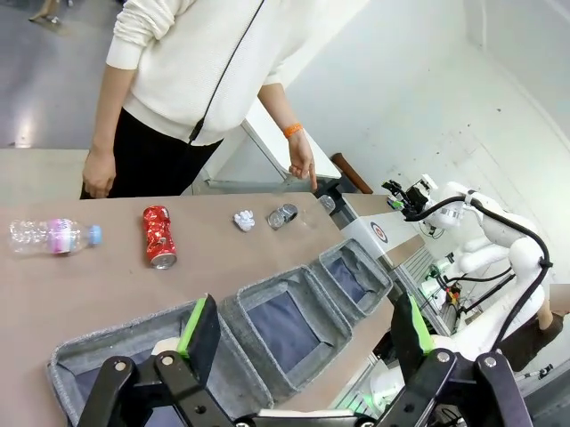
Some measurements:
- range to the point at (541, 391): 132.1 cm
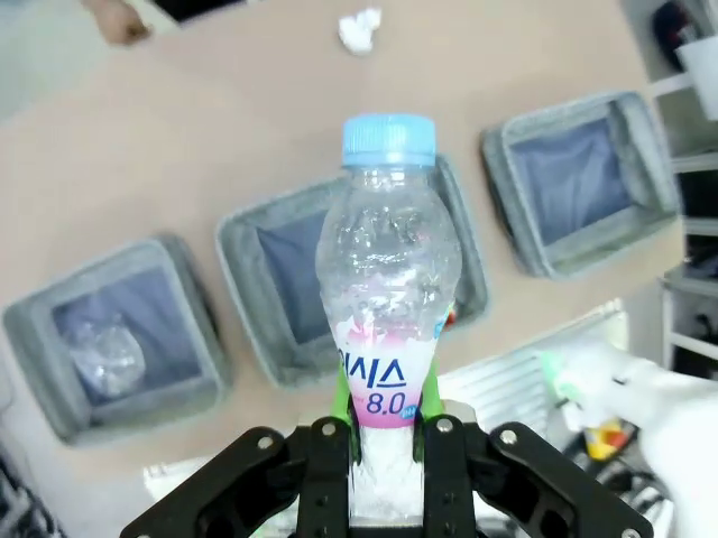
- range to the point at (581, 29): 53.2 cm
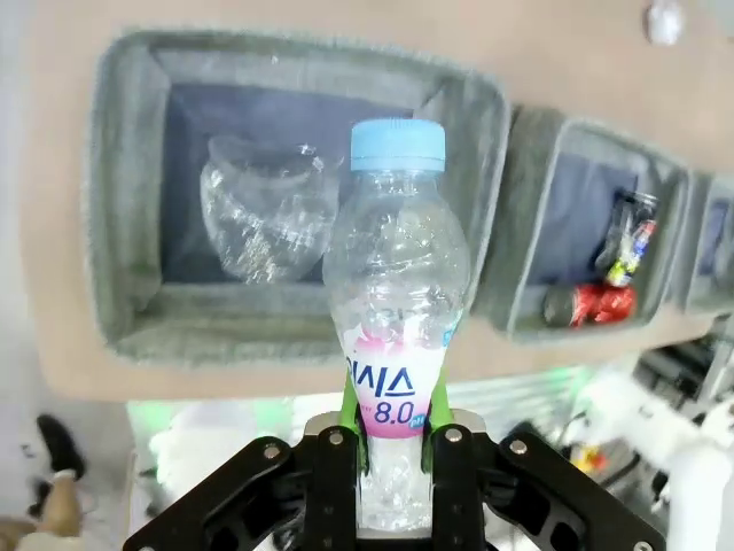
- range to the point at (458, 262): 11.2 cm
